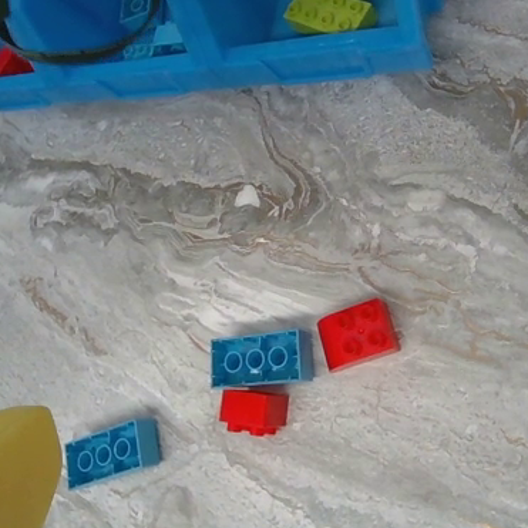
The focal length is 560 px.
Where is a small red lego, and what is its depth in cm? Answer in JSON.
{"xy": [356, 333], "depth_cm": 33.4}
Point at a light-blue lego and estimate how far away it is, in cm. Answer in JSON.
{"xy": [123, 450], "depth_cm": 37.5}
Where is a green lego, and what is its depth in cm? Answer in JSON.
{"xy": [318, 10], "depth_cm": 41.3}
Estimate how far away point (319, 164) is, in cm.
40.0
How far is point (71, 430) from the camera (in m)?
0.419
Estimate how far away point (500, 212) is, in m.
0.339
